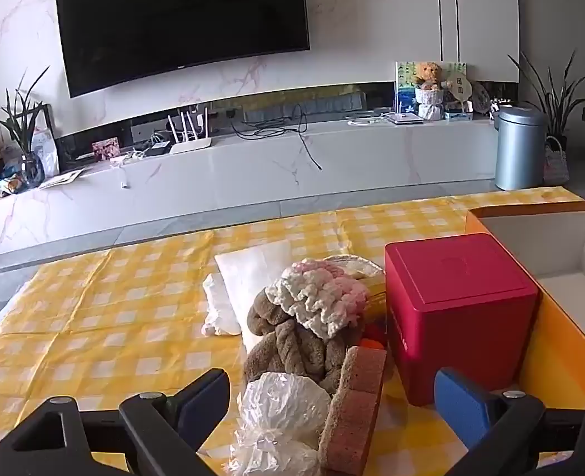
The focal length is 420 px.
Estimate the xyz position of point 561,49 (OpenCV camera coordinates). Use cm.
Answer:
(155.1, -117.5, 190.2)

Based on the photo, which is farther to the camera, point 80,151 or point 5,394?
point 80,151

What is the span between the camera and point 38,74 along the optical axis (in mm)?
1792

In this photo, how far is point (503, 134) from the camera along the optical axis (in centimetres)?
175.4

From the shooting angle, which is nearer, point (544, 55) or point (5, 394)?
point (5, 394)

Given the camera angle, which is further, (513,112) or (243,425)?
(513,112)

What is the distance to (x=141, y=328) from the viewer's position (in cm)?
52.9

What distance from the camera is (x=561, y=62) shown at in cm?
193.3

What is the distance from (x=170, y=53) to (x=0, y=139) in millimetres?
1170

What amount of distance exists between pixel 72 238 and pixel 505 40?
2.554m

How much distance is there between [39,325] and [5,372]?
11.1 cm

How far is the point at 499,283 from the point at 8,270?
2.215m

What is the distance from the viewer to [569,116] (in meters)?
2.090

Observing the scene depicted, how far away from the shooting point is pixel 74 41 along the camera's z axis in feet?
5.530

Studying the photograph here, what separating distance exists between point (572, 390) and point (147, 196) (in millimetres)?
1928

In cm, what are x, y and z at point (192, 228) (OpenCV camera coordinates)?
(-45.2, -4.8, 183.8)

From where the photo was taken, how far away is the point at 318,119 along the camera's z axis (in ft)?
6.718

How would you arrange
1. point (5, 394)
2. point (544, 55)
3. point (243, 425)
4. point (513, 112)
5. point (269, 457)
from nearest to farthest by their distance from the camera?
point (269, 457)
point (243, 425)
point (5, 394)
point (513, 112)
point (544, 55)

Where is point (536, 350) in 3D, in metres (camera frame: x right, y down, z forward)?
(0.223, 0.100, 0.321)

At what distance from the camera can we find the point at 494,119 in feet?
6.276

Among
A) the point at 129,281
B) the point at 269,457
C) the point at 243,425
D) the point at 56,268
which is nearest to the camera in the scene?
the point at 269,457

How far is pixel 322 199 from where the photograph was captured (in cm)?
194.1

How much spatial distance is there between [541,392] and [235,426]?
0.966 ft
